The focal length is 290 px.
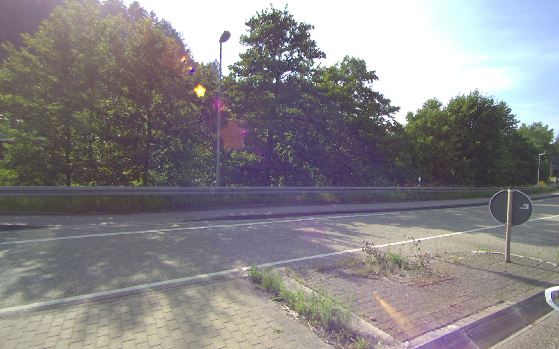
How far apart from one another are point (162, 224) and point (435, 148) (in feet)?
82.6

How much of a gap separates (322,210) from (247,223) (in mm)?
4187

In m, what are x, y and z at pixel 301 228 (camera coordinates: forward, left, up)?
(7.94, -0.54, -1.38)

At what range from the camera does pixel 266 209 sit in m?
11.1

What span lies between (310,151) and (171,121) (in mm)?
9287

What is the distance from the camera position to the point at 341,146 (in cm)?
2318

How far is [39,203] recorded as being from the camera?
9.32 meters

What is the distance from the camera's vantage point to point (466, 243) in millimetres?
6493

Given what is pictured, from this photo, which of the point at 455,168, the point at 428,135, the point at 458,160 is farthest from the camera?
the point at 455,168

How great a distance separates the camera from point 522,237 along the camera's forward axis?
7.39m

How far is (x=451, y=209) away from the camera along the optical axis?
13744 mm

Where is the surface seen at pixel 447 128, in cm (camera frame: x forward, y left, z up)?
(2659, -1541, 431)

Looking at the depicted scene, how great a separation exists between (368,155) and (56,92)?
61.6ft

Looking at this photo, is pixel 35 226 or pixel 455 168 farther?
pixel 455 168

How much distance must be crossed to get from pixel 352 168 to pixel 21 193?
1824 cm

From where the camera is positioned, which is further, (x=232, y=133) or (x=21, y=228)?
(x=232, y=133)

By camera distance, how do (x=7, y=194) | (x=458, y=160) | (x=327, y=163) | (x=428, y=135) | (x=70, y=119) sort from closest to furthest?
(x=7, y=194)
(x=70, y=119)
(x=327, y=163)
(x=428, y=135)
(x=458, y=160)

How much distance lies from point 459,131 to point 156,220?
3349cm

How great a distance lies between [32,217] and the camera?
847 cm

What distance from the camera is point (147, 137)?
39.9 ft

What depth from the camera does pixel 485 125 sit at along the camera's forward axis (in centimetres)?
2969

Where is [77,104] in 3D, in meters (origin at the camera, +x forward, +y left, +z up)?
(12.02, 8.58, 2.92)

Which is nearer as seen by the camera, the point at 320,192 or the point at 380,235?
the point at 380,235
